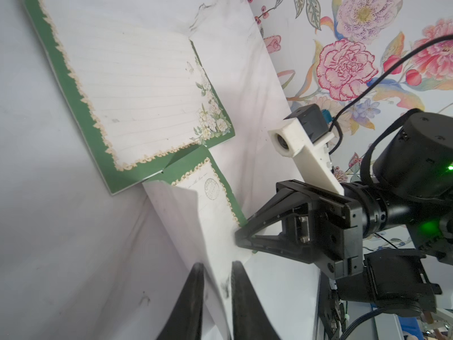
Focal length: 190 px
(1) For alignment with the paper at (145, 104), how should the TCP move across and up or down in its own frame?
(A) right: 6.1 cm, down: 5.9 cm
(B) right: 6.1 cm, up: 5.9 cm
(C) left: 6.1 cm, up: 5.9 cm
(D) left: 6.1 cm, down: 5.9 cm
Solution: C
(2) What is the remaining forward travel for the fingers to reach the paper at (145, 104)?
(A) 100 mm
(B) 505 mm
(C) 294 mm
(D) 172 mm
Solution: A
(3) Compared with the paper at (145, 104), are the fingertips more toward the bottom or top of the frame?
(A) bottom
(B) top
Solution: A
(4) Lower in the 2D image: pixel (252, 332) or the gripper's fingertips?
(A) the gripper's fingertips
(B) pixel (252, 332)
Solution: B
